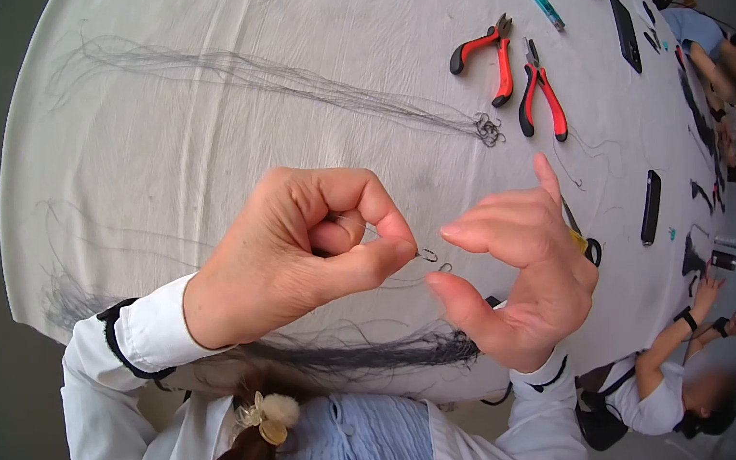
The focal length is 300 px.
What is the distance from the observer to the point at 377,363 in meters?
0.27

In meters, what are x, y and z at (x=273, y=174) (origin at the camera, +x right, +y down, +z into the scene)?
(-0.040, -0.023, 0.120)

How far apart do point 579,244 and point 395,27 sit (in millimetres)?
325

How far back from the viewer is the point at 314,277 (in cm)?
11.2

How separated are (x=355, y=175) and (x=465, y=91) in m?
0.19

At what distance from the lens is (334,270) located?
11.2 cm

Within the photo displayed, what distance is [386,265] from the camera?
11.9cm

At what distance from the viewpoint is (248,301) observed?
0.11 metres

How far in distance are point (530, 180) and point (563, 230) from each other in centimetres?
19.0

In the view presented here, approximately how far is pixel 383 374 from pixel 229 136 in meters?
0.26

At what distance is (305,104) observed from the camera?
8.66 inches

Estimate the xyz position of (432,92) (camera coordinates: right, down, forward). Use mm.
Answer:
(59, -123, 243)

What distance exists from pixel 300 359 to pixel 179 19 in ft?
1.11

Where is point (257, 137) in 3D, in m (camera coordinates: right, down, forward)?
(-0.088, -0.074, 0.218)

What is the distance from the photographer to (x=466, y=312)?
0.406ft

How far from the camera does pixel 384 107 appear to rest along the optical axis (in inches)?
9.27

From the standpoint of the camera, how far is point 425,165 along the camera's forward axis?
0.25 meters
